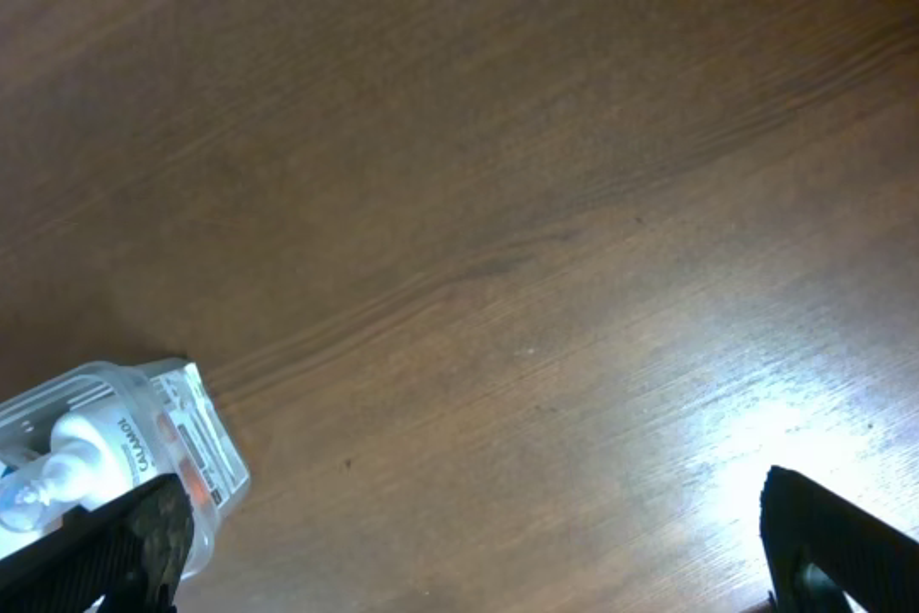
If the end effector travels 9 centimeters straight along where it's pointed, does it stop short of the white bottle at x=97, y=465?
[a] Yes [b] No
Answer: a
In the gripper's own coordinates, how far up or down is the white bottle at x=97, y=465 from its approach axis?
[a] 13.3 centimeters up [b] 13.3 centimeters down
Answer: b
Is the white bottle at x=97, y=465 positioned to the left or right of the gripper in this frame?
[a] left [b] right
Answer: a
